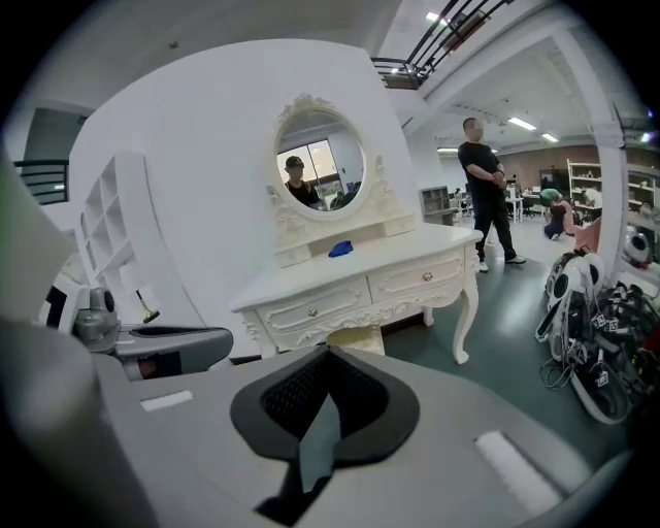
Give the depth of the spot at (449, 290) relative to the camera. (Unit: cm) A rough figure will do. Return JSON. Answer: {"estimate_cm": 49}
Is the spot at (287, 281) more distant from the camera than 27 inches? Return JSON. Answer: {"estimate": false}
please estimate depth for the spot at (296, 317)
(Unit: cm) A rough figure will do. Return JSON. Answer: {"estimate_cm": 50}
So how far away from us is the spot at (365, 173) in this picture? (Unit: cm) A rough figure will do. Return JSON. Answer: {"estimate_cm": 70}
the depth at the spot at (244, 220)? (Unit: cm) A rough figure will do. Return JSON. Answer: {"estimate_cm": 76}
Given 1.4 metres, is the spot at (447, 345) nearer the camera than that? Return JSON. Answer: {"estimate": true}
